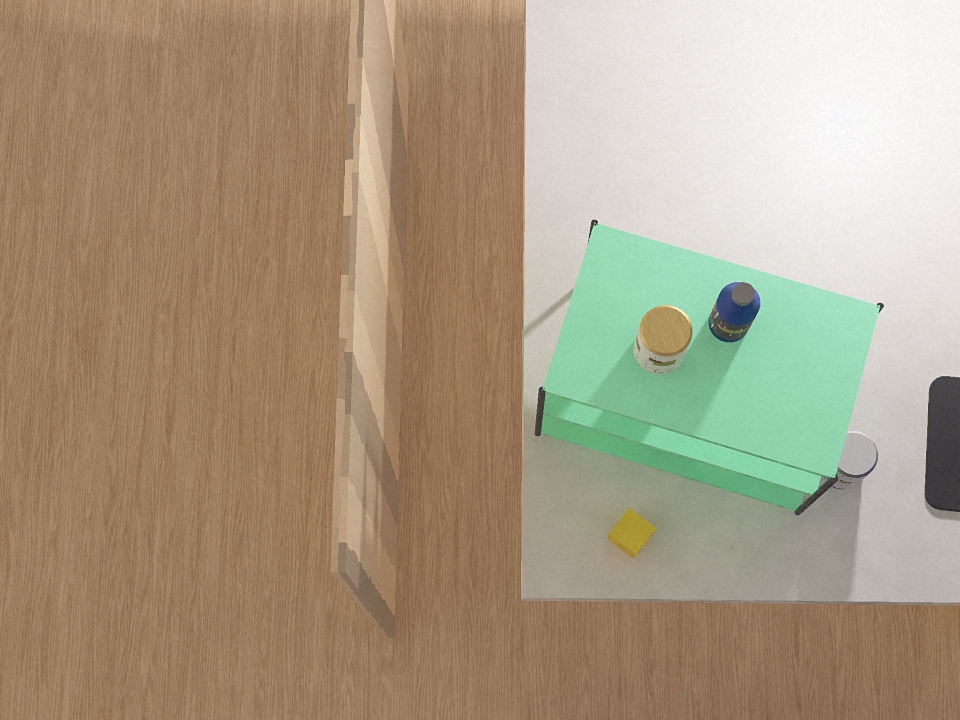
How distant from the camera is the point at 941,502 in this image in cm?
258.9

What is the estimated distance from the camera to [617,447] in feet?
8.579

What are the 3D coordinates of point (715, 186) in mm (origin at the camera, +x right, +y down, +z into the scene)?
(396, -292, 2739)

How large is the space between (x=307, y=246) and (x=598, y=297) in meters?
1.154

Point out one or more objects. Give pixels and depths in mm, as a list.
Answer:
- can (662, 339): 2249 mm
- block (631, 533): 2540 mm

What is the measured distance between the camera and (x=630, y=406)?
2.338m

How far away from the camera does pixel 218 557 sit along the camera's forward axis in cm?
323.3

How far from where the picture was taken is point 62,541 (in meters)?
3.245

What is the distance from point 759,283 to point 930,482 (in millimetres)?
486

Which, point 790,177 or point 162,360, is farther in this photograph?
point 162,360

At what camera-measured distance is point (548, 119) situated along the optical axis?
2.773 meters

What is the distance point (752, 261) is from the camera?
2705mm

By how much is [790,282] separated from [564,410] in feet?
1.281

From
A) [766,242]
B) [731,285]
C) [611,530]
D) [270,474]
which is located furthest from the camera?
[270,474]

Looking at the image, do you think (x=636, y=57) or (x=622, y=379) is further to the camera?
(x=636, y=57)

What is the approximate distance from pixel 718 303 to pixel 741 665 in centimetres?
113.8

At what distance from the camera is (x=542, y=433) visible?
2626 millimetres

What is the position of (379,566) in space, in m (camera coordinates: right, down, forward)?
(-0.172, 0.353, 2.788)
